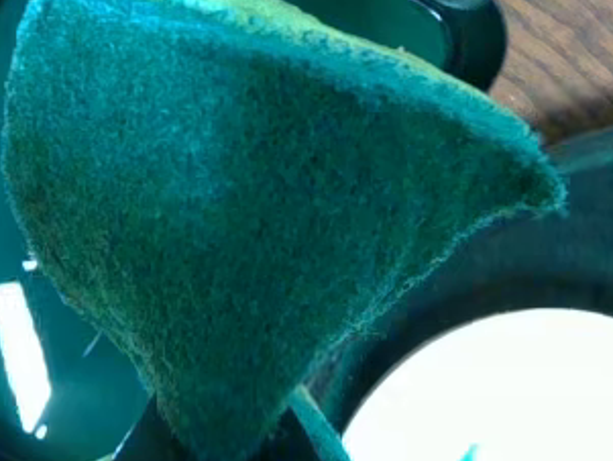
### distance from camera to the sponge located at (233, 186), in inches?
2.7 in

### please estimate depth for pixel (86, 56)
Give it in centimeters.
6.8 cm

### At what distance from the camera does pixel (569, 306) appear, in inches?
12.5 in

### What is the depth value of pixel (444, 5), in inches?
11.0 in

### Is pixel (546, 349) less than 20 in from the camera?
yes

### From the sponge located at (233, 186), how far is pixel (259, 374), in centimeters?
2.1 cm

